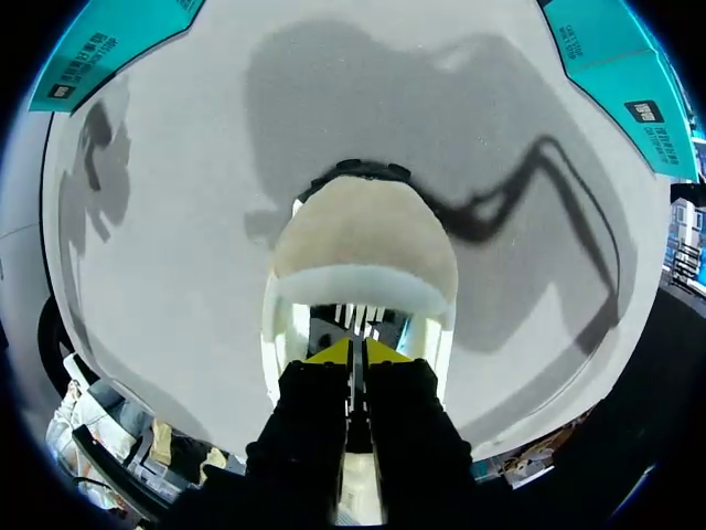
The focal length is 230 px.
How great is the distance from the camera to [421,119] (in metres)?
0.140

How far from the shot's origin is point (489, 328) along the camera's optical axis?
184 mm

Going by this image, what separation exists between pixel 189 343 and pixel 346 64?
0.294 metres

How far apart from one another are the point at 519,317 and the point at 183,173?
32.7cm

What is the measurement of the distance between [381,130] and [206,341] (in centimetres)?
24.2

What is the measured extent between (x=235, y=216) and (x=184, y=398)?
0.284m

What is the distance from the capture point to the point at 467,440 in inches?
9.40

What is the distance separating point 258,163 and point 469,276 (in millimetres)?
179

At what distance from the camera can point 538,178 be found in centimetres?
14.9

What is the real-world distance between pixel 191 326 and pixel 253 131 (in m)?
0.188

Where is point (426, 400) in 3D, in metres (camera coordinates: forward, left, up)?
(0.067, -0.023, -0.050)

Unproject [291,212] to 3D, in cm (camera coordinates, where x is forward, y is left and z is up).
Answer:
(15.6, 4.6, 2.9)

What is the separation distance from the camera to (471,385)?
0.203m

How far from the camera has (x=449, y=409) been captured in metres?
0.212

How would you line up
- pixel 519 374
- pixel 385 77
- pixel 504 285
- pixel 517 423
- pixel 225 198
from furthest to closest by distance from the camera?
pixel 517 423 > pixel 519 374 > pixel 504 285 > pixel 225 198 > pixel 385 77

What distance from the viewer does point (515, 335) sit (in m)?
0.187

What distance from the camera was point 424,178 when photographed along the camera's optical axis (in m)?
0.151

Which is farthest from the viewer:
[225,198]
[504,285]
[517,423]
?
[517,423]

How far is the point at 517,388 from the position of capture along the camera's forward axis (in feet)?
0.694

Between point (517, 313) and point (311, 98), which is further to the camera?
point (517, 313)

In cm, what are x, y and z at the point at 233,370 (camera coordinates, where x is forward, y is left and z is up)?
(19.5, 12.8, -11.9)

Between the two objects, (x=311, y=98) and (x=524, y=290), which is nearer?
(x=311, y=98)
